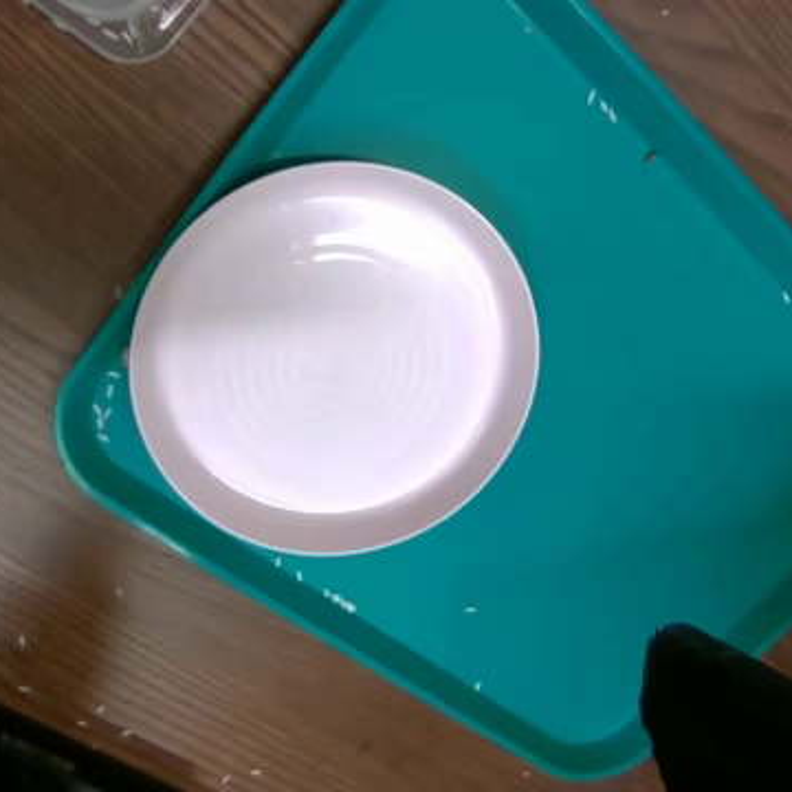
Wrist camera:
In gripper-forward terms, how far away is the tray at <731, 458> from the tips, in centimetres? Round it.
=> 26 centimetres.
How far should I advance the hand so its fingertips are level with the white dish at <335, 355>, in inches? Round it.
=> 10 inches.
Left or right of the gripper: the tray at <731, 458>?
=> Right.
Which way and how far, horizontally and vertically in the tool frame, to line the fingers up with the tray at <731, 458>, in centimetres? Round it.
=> Move 23 centimetres right and 13 centimetres down.
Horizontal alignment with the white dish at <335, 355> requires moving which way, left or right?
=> Right.
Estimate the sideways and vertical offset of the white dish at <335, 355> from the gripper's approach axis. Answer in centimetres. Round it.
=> 1 centimetre to the right, then 6 centimetres down.
